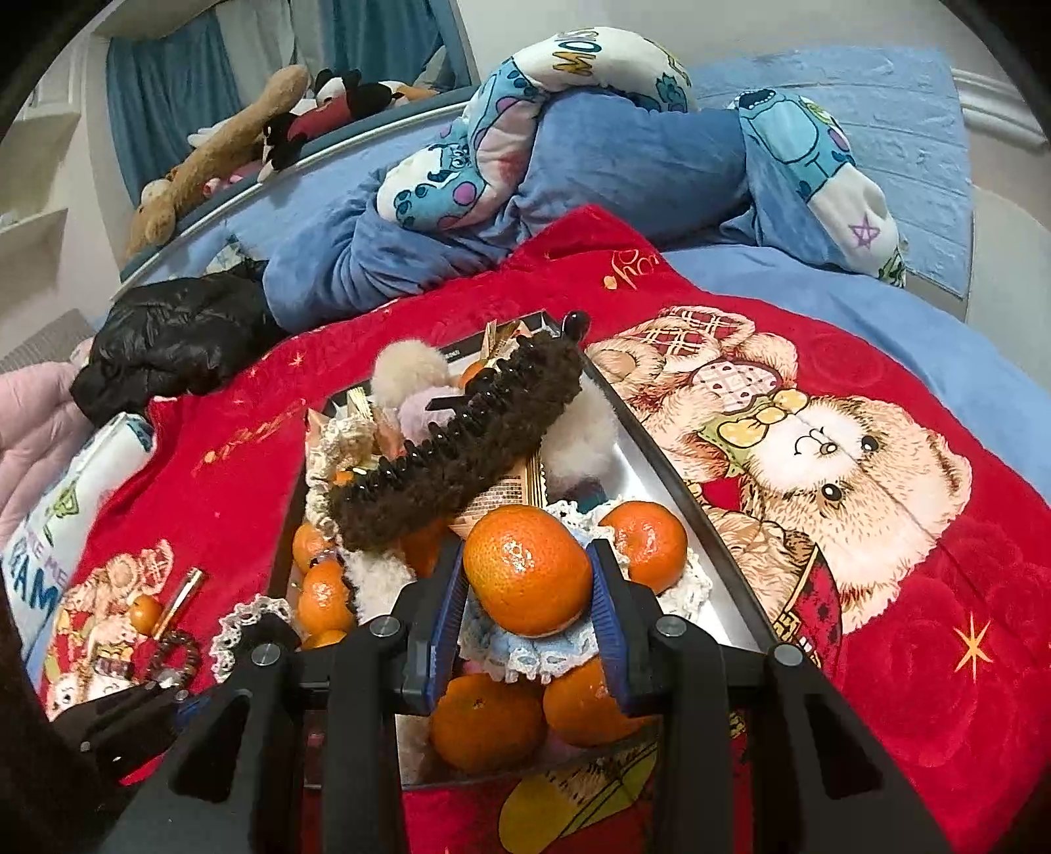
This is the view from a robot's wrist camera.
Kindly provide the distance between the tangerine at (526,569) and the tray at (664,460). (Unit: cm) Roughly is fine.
It comes to 10 centimeters.
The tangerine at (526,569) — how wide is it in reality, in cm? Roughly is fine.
That'd be about 3 centimeters.
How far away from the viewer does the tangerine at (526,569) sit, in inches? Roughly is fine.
I'd estimate 4 inches.
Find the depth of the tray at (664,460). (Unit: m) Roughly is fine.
I'd estimate 0.17 meters.
